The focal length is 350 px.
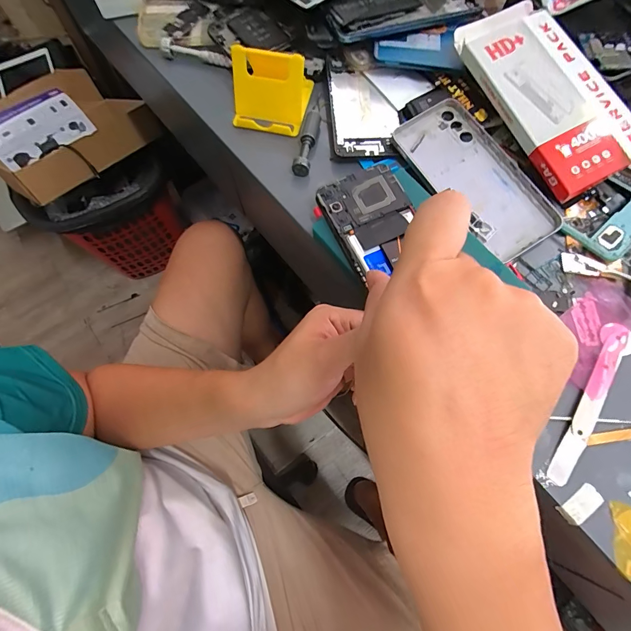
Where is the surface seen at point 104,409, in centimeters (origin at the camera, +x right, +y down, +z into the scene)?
(-21.5, 9.5, 35.3)

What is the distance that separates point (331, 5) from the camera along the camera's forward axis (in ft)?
1.137

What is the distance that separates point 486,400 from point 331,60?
397 mm

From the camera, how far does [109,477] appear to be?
0.286m

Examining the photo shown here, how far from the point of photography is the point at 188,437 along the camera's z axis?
0.354 meters

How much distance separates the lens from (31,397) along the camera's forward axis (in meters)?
0.292

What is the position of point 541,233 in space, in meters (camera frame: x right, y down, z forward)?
(0.203, -0.074, 0.312)

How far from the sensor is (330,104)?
1.209 feet

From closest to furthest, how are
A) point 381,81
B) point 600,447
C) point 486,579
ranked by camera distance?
point 486,579
point 600,447
point 381,81

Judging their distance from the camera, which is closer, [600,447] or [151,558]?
[600,447]

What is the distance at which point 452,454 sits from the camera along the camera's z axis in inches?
5.10

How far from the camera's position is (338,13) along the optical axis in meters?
0.344

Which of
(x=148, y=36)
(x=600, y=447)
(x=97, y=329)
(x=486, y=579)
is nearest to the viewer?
(x=486, y=579)

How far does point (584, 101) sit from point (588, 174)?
7.2 cm

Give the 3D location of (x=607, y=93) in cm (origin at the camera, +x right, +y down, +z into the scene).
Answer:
(26.8, -20.4, 31.8)

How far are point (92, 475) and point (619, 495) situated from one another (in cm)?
39.4

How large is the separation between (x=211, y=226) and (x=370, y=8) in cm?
35.5

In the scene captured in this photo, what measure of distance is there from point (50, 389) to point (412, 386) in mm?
335

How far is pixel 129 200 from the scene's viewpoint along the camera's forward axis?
783 millimetres

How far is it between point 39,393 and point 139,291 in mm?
886

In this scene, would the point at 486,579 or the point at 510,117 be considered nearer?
the point at 486,579

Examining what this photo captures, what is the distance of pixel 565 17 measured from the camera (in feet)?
1.196

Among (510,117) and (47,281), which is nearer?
(510,117)
